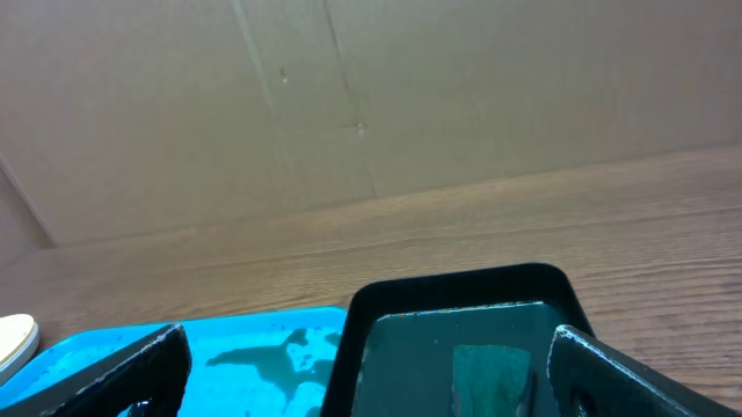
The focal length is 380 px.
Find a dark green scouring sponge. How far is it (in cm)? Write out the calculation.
Position in the image: (490, 366)
Opposite edges: (453, 381), (529, 381)
Size in pixels = 529 - 453 = 76 px
True size ≈ 4.9 cm
Depth = focal length · true size / size in pixels = 380 · 4.9 / 76 = 24.5 cm
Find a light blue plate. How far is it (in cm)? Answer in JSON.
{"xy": [263, 353], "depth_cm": 37.3}
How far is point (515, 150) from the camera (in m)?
0.589
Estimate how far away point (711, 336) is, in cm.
27.2
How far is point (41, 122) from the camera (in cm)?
74.4
